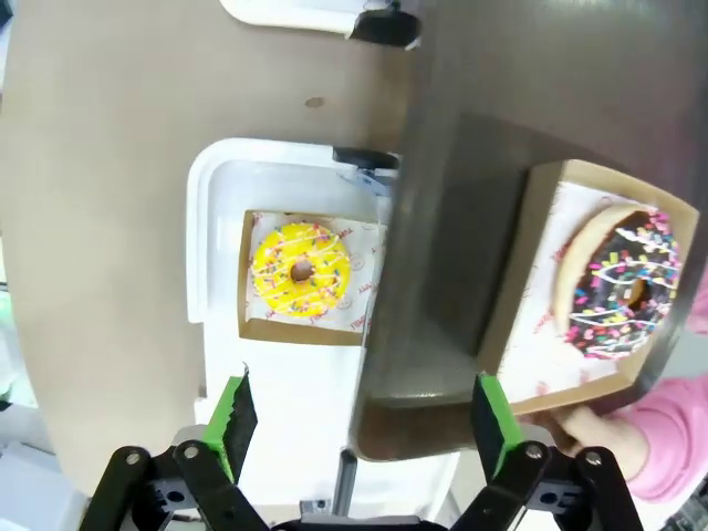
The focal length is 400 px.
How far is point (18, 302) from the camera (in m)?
0.358
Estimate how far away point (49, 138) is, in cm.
30.7
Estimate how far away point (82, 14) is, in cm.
26.7
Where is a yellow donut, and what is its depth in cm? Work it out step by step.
Pixel: (301, 260)
Edges: (251, 269), (349, 269)
Size in pixels = 349 - 251 = 98 px
True size ≈ 9.0 cm
Depth = focal length × true size / size in pixels = 400 × 9.0 / 98 = 36.7 cm
